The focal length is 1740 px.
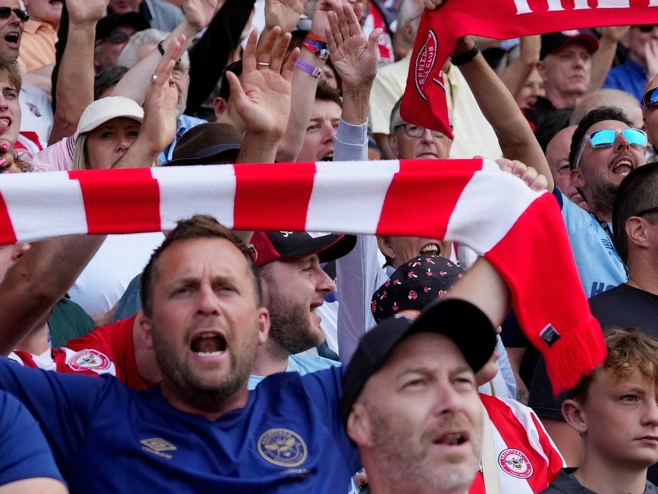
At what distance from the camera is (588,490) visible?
4.43 metres

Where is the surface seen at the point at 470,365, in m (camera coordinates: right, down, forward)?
(0.30, 0.25, 3.73)

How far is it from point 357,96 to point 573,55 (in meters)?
3.25

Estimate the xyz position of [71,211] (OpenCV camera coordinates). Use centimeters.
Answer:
(-63, -9, 438)

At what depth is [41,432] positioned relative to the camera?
4031 mm

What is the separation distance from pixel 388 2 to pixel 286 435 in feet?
22.3

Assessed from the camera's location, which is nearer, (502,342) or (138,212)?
(138,212)

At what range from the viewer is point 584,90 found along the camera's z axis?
8841mm

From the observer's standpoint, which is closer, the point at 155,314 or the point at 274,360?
the point at 155,314

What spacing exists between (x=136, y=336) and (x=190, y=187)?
1.31 feet

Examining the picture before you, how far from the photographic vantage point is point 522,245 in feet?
14.0

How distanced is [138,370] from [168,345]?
546 millimetres

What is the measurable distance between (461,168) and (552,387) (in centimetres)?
83

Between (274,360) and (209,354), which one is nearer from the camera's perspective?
(209,354)

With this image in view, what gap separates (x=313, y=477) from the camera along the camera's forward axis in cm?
408

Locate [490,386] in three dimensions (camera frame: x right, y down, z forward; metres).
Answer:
(0.48, 0.41, 5.19)

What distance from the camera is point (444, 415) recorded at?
362 cm

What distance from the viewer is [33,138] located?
7.74 m

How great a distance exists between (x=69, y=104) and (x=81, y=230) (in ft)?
10.4

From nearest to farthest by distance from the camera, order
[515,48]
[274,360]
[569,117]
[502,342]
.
[274,360] → [502,342] → [569,117] → [515,48]

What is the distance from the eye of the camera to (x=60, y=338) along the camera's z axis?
18.0 ft

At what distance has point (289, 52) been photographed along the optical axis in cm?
627

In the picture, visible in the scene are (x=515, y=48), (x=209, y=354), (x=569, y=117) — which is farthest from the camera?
(x=515, y=48)
